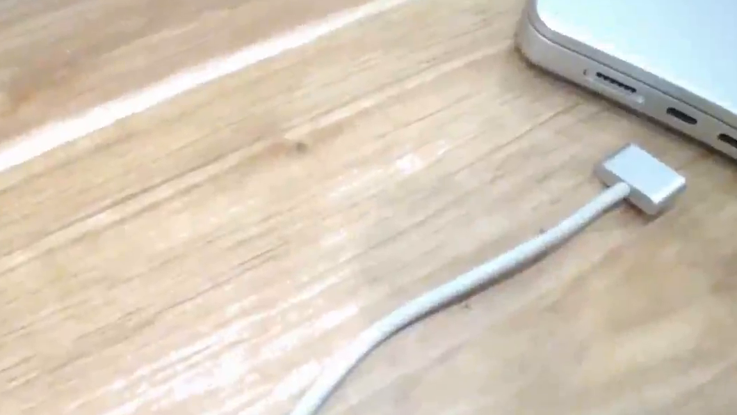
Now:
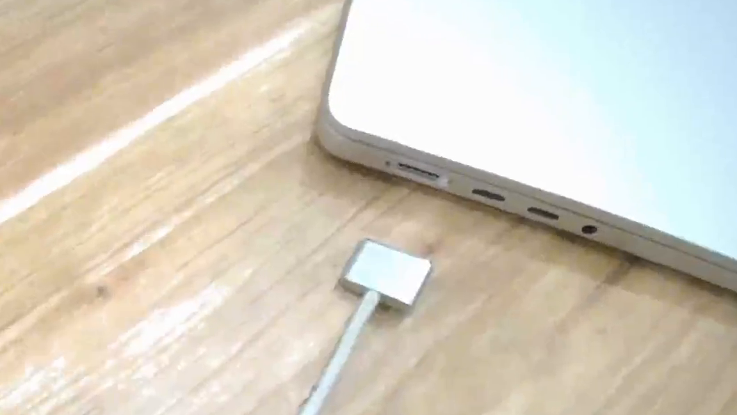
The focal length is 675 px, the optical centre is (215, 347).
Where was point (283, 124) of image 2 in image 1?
[485, 33]
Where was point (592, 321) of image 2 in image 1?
out of view
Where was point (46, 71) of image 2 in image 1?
out of view
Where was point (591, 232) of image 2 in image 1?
out of view
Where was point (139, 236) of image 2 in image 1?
[340, 106]
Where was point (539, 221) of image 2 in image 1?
[727, 152]
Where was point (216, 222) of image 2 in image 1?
[415, 104]
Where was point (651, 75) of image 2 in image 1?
out of view
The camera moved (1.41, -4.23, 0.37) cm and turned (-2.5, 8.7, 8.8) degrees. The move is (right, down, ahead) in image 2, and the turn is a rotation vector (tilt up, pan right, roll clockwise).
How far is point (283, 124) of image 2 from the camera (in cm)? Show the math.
In image 1: (485, 33)
Lens distortion: too large to triangulate
Estimated depth ≈ 17.6 cm
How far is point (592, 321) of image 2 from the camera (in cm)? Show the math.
In image 1: out of view, so can't triangulate
Estimated depth ≈ 16.7 cm
